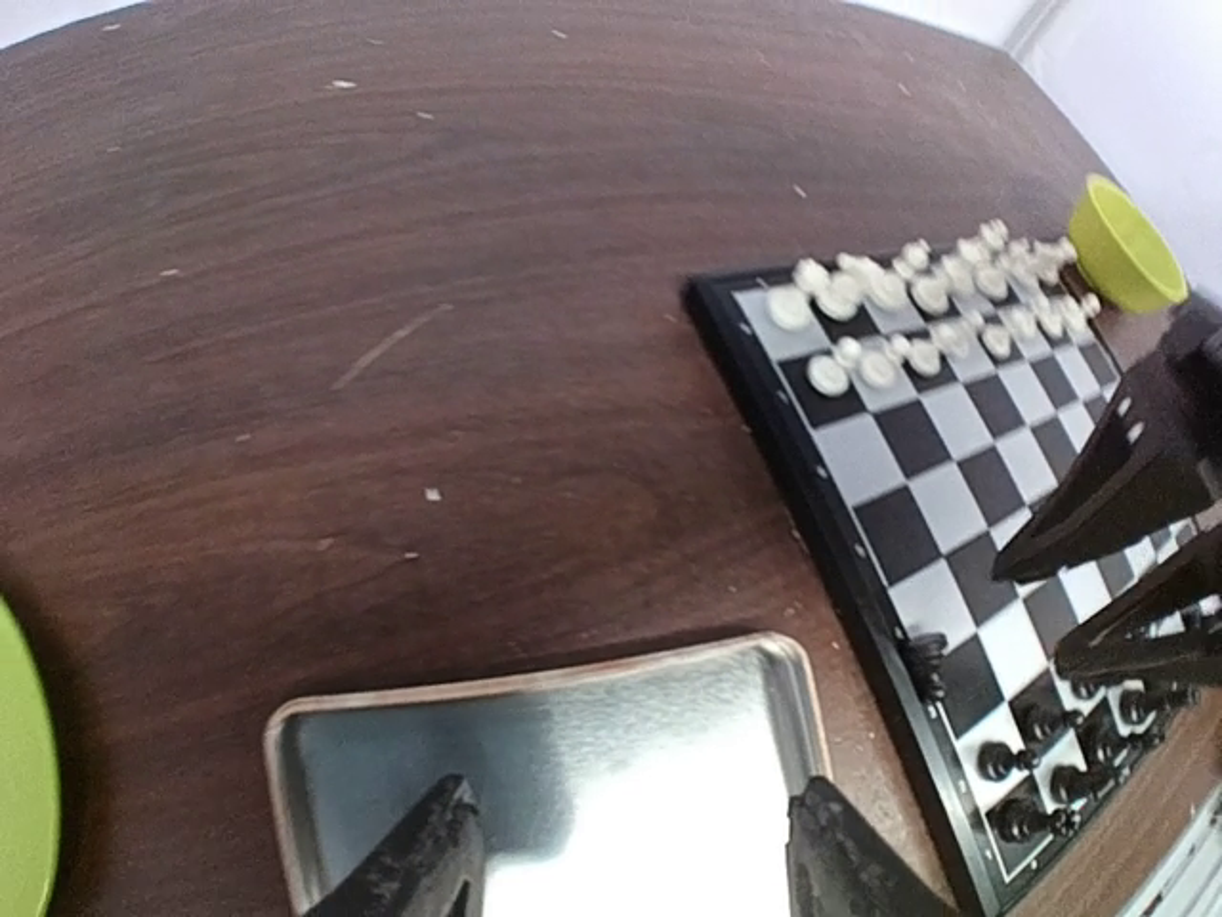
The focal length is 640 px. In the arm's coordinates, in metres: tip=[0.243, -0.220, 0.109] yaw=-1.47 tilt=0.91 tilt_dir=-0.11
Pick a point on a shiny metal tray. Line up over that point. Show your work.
Shiny metal tray: at (634, 782)
Where the gripper would land: (551, 789)
Gap right in the image ≈ 0.026 m
Gap up in the image ≈ 0.002 m
Image right, in the arm's axes = (cos(yaw), sin(yaw)) = (cos(-1.47), sin(-1.47)) = (0.101, -0.995)
Image up, in the arm's axes = (-sin(yaw), cos(yaw)) = (0.995, 0.101)
Move = gap right × image right + gap up × image up = 0.026 × (0.101, -0.995) + 0.002 × (0.995, 0.101) = (0.005, -0.026) m
New position = tip + move = (0.243, -0.220) + (0.005, -0.026) = (0.248, -0.246) m
Length of the move = √(0.005² + (-0.026)²) = 0.026 m
Already lined up (within 0.02 m)? 0.026 ≥ 0.02, so no
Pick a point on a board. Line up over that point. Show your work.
Board: at (909, 478)
Where the gripper would land: (551, 789)
Gap right in the image ≈ 0.133 m
Gap up in the image ≈ 0.110 m
Image right, in the arm's axes = (cos(yaw), sin(yaw)) = (cos(-1.47), sin(-1.47)) = (0.101, -0.995)
Image up, in the arm's axes = (-sin(yaw), cos(yaw)) = (0.995, 0.101)
Move = gap right × image right + gap up × image up = 0.133 × (0.101, -0.995) + 0.110 × (0.995, 0.101) = (0.123, -0.121) m
New position = tip + move = (0.243, -0.220) + (0.123, -0.121) = (0.366, -0.341) m
Length of the move = √(0.123² + (-0.121)²) = 0.173 m
Already lined up (within 0.02 m)? 0.173 ≥ 0.02, so no
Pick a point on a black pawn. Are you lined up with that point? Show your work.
Black pawn: at (999, 759)
Where the gripper would land: (551, 789)
Gap right in the image ≈ 0.158 m
Gap up in the image ≈ -0.001 m
Image right, in the arm's axes = (cos(yaw), sin(yaw)) = (cos(-1.47), sin(-1.47)) = (0.101, -0.995)
Image up, in the arm's axes = (-sin(yaw), cos(yaw)) = (0.995, 0.101)
Move = gap right × image right + gap up × image up = 0.158 × (0.101, -0.995) + (-0.001) × (0.995, 0.101) = (0.015, -0.157) m
New position = tip + move = (0.243, -0.220) + (0.015, -0.157) = (0.258, -0.377) m
Length of the move = √(0.015² + (-0.157)²) = 0.158 m
Lined up (within 0.02 m)? 0.158 ≥ 0.02, so no
